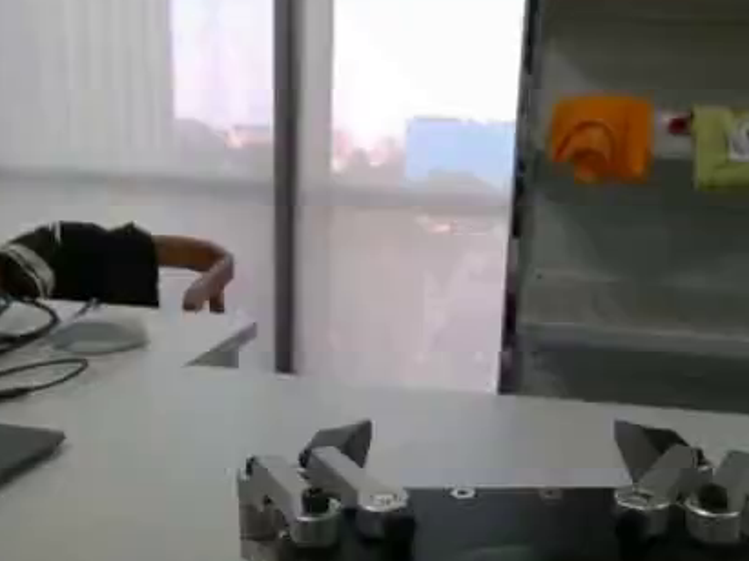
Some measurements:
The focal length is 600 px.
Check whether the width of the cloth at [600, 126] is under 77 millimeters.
no
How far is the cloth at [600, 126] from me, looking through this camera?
around 1077 millimeters
